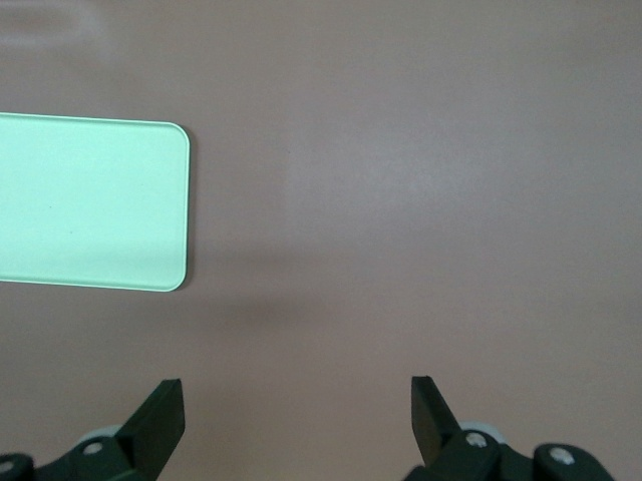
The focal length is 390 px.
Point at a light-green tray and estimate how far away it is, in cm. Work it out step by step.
Location: (94, 187)
Edges: (87, 285), (97, 119)
Size in pixels = sqrt((97 - 87)^2 + (285 - 119)^2) = 166 px
True size ≈ 26.5 cm
Depth = focal length * true size / size in pixels = 390 * 26.5 / 166 = 62.3 cm
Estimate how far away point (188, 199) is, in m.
0.611
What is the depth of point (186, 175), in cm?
60.6
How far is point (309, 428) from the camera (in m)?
0.641
